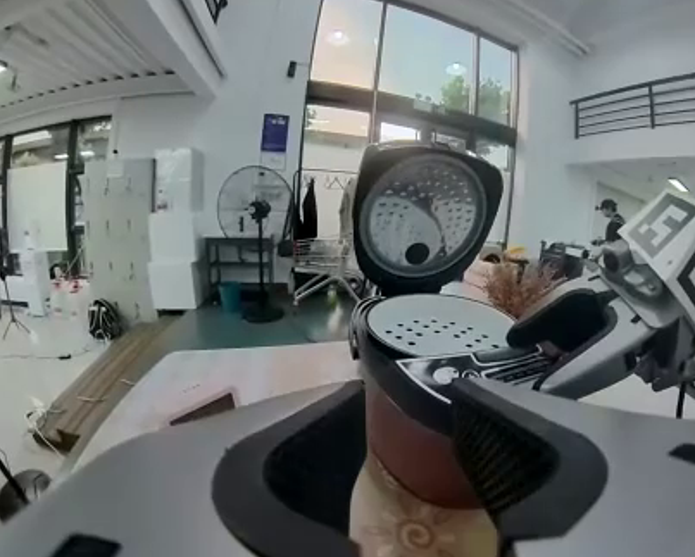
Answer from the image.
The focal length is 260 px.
Seen from the camera, the spot at x=568, y=154 lies at a depth of 3.45 metres.
In this image, the depth of the spot at x=309, y=126 is roughly 3.08 metres.
From the spot at x=309, y=126 to the spot at x=568, y=154 it is 4.67 metres.
The distance from the spot at x=616, y=118 to the spot at x=385, y=45 is 4.09 metres.
From the lens, the spot at x=616, y=118 is about 2.41 metres away.
